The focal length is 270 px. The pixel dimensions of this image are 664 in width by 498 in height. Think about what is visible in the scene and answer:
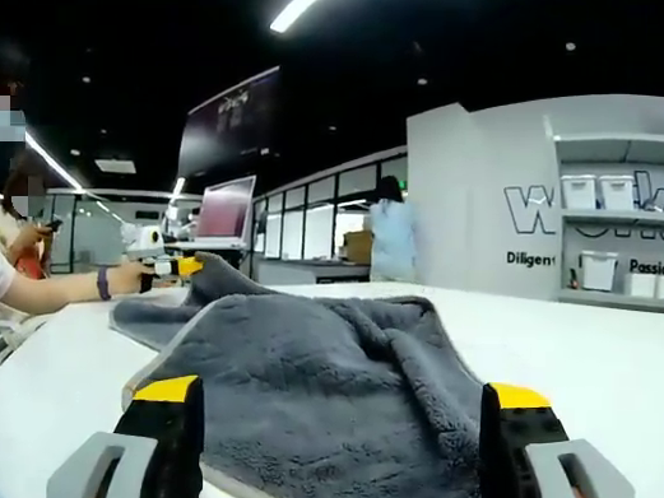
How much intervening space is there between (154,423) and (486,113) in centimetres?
323.6

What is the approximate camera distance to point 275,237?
615.3cm

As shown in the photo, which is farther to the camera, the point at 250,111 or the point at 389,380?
the point at 250,111

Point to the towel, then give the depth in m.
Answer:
(321,403), 0.171 m

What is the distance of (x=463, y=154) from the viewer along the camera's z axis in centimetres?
242.4

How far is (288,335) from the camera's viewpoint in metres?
0.22

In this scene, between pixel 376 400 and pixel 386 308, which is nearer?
pixel 376 400

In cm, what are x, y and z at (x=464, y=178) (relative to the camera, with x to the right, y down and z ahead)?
(131.6, -71.5, 242.0)

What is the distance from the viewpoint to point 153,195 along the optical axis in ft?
16.90

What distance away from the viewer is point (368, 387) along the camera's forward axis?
0.621 feet

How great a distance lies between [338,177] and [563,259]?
153.86 inches

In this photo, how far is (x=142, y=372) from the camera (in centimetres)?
15.9

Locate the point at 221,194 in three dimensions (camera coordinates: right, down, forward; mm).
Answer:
(-438, -221, 997)

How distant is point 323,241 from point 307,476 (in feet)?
16.34

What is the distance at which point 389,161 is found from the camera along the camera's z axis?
3957 millimetres

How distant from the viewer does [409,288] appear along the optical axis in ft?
3.19

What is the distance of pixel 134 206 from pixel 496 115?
22.339ft

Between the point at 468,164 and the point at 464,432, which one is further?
the point at 468,164
